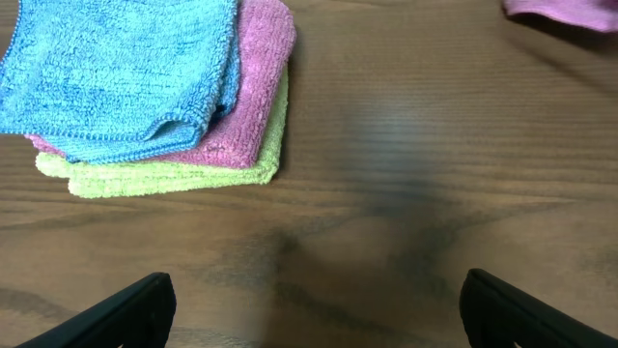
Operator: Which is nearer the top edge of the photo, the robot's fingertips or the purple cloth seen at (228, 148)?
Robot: The purple cloth seen at (228, 148) is nearer the top of the photo than the robot's fingertips.
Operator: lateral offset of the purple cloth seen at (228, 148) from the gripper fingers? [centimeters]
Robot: Estimate: 4.4 centimeters left.
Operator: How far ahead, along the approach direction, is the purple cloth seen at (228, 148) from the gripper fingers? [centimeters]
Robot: It's 8.8 centimeters.
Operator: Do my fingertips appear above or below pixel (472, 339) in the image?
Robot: In the image, the fingertips are above pixel (472, 339).
